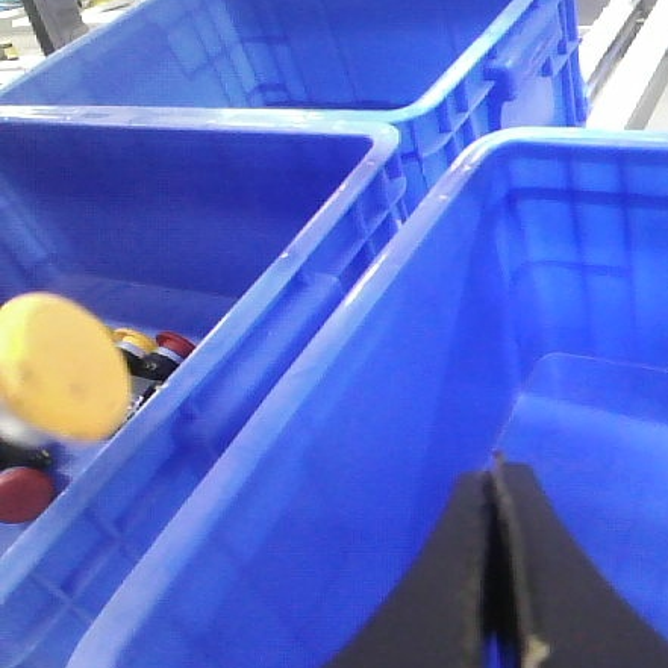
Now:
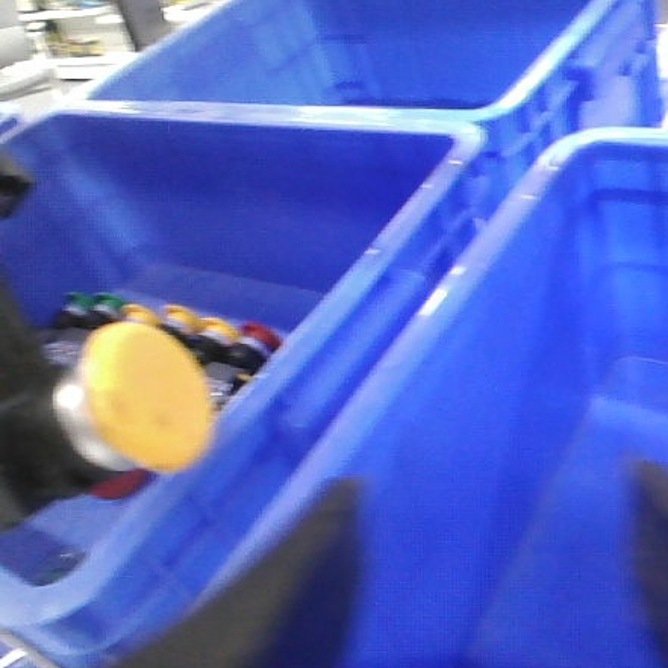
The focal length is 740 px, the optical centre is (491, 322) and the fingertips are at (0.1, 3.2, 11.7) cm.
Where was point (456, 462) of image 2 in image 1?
[372, 465]
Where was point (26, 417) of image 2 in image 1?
out of view
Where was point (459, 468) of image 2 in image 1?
[376, 471]
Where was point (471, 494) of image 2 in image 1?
[389, 496]
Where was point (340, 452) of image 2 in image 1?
[246, 460]
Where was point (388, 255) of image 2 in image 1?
[302, 258]
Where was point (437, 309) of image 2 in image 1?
[348, 311]
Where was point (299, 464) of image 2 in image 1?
[210, 473]
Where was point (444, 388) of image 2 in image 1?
[358, 390]
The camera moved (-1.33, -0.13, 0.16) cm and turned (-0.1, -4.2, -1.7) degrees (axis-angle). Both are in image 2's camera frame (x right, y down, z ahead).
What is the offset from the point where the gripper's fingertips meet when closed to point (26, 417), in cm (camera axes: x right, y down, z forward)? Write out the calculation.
Match in image 1: out of view, so can't triangulate
Depth ≈ 19.6 cm
Right of the camera = (x - centre x) × depth / focal length = (26 - 491) × 19.6 / 740 = -12.3 cm
Down from the camera = (y - centre y) × depth / focal length = (417 - 322) × 19.6 / 740 = 2.5 cm
From the fingertips = (right, down, depth) - fingertips = (-12.3, 2.5, 19.6) - (0.1, 3.2, 11.7) = (-12.4, -0.7, 7.9) cm
Would closing now pinch that exact spot? no
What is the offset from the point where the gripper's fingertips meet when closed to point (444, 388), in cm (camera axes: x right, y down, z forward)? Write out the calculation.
Match in image 1: (358, 390)
Lens distortion: small
Corrected for the turn = (358, 390) rotated by (0.1, 4.2, 1.7) degrees = (411, 385)
Disparity in x = 411 - 444 = -33 px
Pixels from centre = 411 - 491 = -80 px
Depth = (focal length × move right - pixels from centre × move ahead) / disparity = (740 × (-1.33) - (-80) × 0.16) / (-33) = (-984.2 - (-12.8)) / (-33) = -971.4 / (-33) = 29.4 cm
Right of the camera = (x - centre x) × depth / focal length = (444 - 491) × 29.4 / 740 = -1.9 cm
Down from the camera = (y - centre y) × depth / focal length = (388 - 322) × 29.4 / 740 = 2.6 cm
From the fingertips = (right, down, depth) - fingertips = (-1.9, 2.6, 29.4) - (0.1, 3.2, 11.7) = (-2.0, -0.6, 17.7) cm
Would closing now pinch that exact spot? no
